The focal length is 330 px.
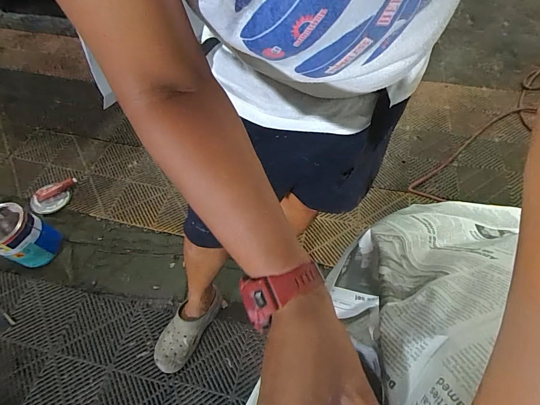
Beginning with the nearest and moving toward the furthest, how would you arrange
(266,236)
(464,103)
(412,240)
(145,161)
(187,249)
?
(266,236) < (412,240) < (187,249) < (145,161) < (464,103)

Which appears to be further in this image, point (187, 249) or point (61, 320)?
point (61, 320)

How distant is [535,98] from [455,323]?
1998mm

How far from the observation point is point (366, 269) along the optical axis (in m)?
0.431

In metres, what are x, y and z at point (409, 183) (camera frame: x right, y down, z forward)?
(0.607, -0.082, 1.428)

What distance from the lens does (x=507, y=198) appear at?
54.11 inches

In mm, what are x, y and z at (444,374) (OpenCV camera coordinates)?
(129, 128, 244)

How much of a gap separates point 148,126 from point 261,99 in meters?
0.221

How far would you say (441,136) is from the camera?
1.615 meters

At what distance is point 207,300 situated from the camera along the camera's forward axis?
1013mm

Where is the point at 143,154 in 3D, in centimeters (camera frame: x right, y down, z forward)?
(-59.8, -22.6, 152.2)

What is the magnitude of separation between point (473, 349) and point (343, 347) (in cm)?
9.7

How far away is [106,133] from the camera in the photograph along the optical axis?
5.387ft

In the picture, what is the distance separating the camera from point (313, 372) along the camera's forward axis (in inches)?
9.53

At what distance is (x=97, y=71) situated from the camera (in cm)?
122.3

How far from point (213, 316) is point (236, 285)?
14.6cm

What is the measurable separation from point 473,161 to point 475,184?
0.141 m

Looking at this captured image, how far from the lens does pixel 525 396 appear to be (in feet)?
0.493

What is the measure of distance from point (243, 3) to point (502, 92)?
2.094 metres

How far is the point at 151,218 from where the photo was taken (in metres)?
1.333

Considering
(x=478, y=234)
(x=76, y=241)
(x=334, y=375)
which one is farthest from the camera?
(x=76, y=241)

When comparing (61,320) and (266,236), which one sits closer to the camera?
(266,236)

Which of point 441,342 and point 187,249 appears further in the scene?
point 187,249
